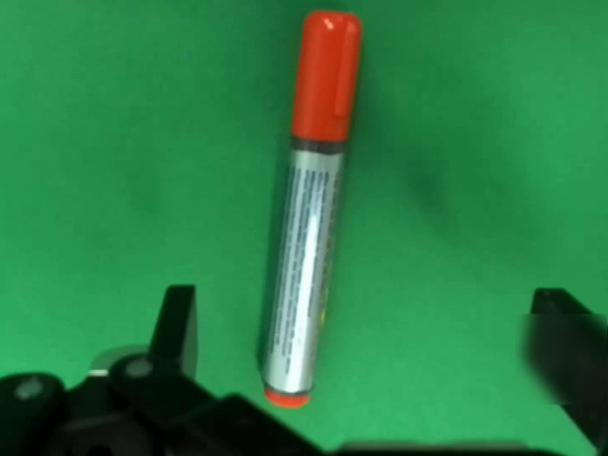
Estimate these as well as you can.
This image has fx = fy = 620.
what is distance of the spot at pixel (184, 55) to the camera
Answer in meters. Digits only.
0.187
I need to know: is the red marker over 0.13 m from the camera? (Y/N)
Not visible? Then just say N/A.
Y
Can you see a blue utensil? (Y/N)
N
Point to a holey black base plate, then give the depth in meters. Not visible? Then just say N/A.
N/A
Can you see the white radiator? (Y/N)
N
